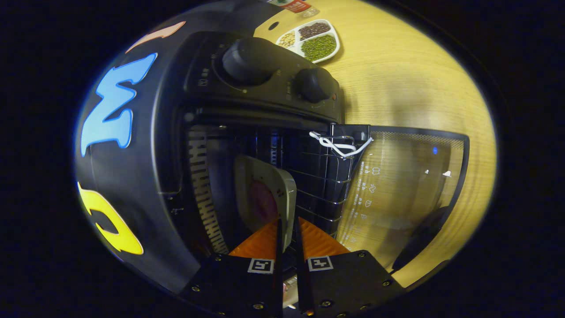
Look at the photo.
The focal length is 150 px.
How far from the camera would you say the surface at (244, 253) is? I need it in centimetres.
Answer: 7.3
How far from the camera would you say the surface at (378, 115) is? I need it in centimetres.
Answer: 12.8
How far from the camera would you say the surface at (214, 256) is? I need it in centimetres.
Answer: 5.8
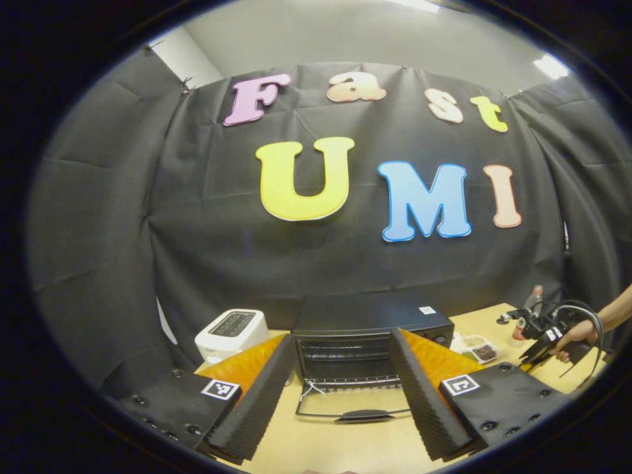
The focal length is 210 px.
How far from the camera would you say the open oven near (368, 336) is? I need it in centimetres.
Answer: 35.0
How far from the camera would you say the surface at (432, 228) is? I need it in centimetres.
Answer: 64.4
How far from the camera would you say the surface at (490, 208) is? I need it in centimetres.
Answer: 60.9
